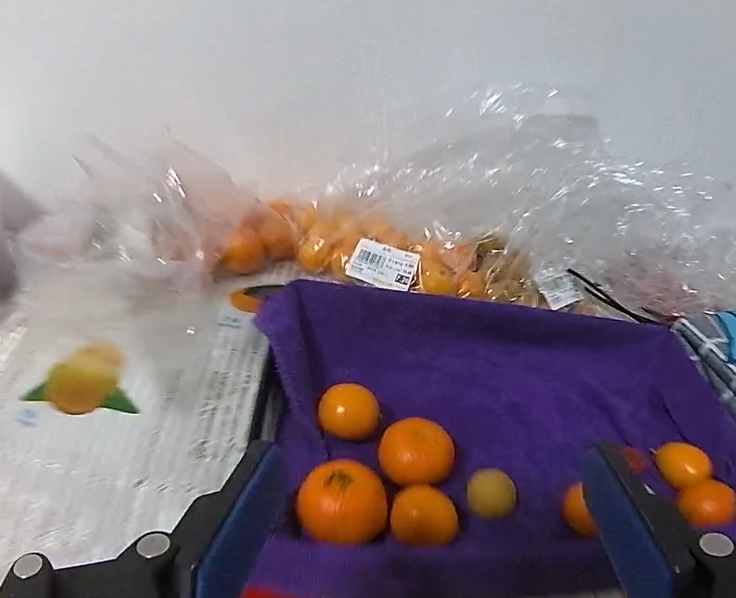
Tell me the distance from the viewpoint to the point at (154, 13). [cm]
37.8
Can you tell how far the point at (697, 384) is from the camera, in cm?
30.8
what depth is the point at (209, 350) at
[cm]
32.5
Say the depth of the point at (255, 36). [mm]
399
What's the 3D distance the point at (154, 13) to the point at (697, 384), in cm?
59.7
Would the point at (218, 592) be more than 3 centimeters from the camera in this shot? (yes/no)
Yes
